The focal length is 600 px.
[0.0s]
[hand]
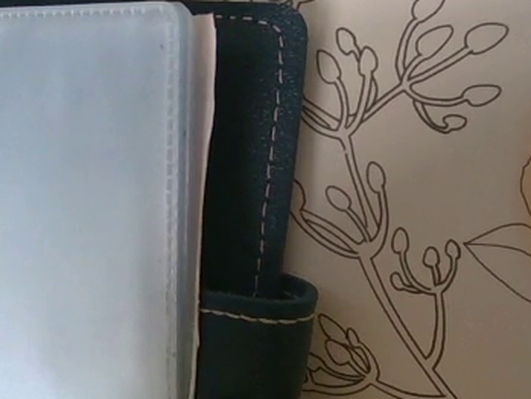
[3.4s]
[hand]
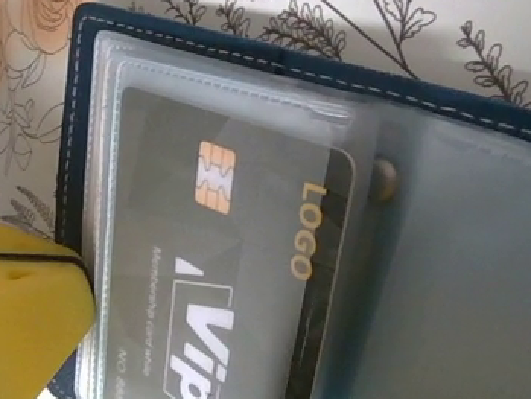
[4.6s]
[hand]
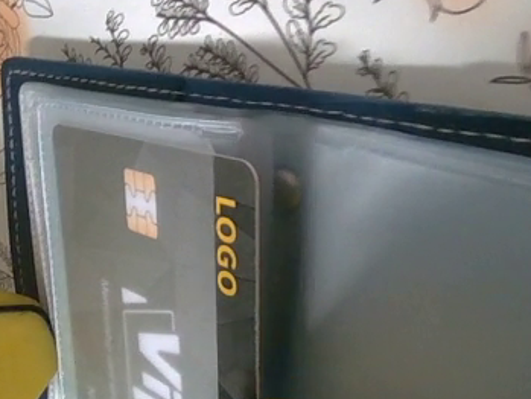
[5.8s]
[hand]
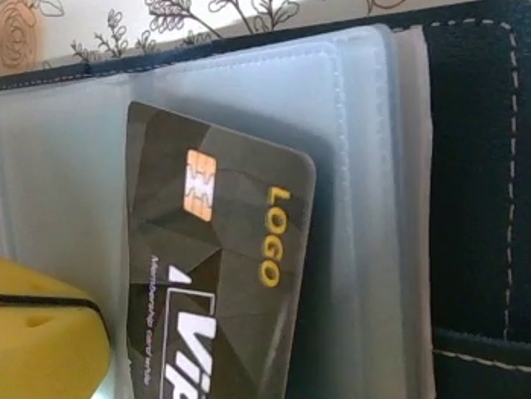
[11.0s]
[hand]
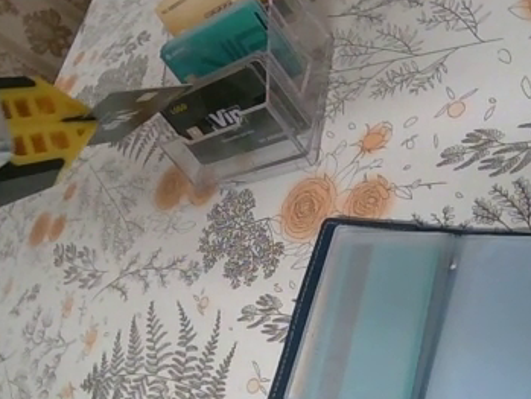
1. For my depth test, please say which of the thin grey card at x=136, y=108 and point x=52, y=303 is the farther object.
point x=52, y=303
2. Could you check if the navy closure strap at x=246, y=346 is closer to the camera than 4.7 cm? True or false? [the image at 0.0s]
false
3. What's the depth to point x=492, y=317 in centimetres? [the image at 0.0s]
roughly 9.0 cm
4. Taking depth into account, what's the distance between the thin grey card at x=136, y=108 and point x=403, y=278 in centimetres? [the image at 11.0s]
roughly 18.1 cm
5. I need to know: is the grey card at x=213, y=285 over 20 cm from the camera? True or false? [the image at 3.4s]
false
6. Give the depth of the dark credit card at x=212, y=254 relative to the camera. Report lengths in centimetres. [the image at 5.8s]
roughly 9.8 cm
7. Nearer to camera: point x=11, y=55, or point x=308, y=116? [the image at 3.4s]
point x=308, y=116
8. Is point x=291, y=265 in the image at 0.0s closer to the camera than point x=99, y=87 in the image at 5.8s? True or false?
true
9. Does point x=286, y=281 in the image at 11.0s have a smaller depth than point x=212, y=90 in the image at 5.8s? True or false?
false
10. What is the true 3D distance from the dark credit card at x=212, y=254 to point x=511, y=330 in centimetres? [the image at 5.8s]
roughly 4.6 cm
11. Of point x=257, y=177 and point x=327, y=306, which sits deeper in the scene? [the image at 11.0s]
point x=257, y=177
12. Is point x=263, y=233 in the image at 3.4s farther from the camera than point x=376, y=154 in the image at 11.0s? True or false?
false
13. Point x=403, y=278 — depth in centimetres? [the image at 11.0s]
roughly 27.0 cm
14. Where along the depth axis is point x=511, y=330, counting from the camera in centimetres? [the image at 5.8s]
roughly 8.2 cm
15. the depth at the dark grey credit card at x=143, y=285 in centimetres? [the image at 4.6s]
roughly 10.5 cm
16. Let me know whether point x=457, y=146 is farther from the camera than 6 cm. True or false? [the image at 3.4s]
true
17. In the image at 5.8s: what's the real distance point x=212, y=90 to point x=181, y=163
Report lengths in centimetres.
roughly 1.4 cm
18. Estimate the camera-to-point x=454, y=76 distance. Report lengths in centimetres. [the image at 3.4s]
roughly 9.1 cm
